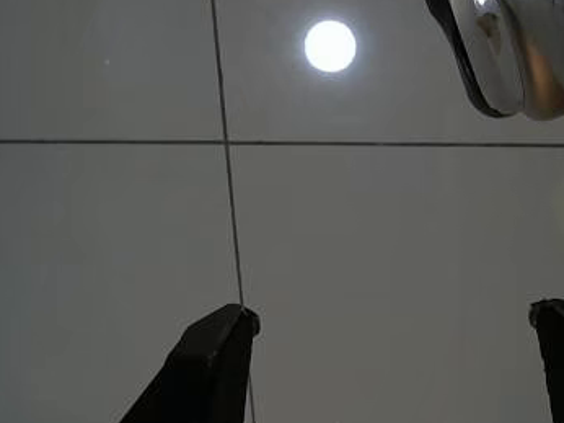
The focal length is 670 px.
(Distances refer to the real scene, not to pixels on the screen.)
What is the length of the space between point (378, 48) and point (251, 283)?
10.99 inches

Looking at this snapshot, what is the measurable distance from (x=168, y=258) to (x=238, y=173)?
0.127 m

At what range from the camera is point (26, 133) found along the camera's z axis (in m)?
0.704

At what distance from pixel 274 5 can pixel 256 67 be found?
0.193 ft

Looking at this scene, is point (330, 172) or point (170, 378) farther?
point (330, 172)

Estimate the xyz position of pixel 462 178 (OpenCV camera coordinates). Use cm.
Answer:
(17.6, -3.3, 64.1)

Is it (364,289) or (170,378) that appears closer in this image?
(170,378)

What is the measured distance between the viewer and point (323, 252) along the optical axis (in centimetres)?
69.2

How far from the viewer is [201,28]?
0.633 meters

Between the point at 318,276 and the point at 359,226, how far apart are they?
73mm

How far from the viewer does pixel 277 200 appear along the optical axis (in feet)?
2.236

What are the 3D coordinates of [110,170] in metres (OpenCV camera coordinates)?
(-0.174, -0.042, 0.702)

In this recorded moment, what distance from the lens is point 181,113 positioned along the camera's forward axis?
66.6cm

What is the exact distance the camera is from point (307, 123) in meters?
0.649

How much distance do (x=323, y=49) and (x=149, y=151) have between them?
0.672ft

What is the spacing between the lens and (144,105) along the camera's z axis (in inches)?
26.37

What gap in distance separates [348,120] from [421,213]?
11.9cm

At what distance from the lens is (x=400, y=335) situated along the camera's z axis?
713 millimetres

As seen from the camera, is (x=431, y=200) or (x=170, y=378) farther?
(x=431, y=200)

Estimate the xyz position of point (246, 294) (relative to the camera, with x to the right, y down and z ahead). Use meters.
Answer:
(-0.037, 0.089, 0.725)

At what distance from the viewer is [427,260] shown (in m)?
0.675
